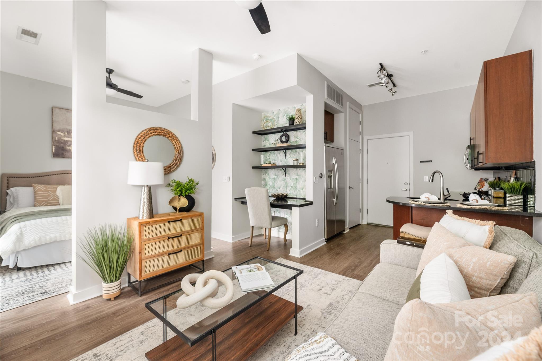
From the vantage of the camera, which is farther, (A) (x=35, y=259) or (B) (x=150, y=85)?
(B) (x=150, y=85)

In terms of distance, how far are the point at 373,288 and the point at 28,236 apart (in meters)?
3.51

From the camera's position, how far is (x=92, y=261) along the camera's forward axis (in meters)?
2.19

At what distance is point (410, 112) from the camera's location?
4.83 m

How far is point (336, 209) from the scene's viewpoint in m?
4.32

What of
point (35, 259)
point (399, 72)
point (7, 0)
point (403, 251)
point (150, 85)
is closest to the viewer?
point (403, 251)

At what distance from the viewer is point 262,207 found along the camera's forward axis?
3596 mm

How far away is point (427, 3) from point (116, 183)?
11.9 feet

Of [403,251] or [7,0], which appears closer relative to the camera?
[403,251]

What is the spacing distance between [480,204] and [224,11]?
3.29 m

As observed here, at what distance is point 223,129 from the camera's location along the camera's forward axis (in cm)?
422

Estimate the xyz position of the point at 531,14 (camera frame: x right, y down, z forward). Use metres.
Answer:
(2.29, -1.46, 2.03)

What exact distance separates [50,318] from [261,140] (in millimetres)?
3829

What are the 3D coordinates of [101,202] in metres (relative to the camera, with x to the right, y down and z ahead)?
(-1.67, 0.22, 2.28)

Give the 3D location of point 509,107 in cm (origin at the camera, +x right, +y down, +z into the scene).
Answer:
(207, -64, 201)

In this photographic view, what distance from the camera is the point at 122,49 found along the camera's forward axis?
3.15m

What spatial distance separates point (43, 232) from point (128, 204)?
3.67ft

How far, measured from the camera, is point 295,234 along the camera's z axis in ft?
11.0

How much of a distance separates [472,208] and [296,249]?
6.72 feet

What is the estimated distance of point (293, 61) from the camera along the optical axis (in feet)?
10.8

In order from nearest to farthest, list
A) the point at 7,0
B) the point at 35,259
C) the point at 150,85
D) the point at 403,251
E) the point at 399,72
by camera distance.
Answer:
the point at 403,251, the point at 7,0, the point at 35,259, the point at 399,72, the point at 150,85

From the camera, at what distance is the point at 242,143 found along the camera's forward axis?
14.0ft

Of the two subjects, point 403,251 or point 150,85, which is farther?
point 150,85
